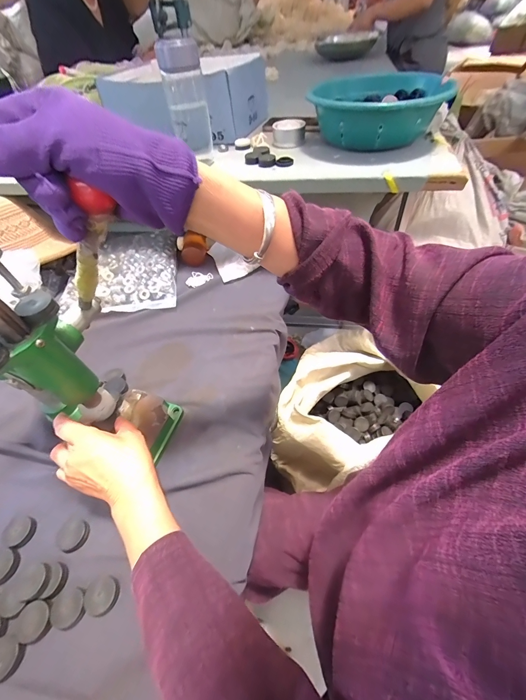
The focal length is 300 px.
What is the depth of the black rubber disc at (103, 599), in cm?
32.2
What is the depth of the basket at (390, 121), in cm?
58.4
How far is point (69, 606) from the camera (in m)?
0.315
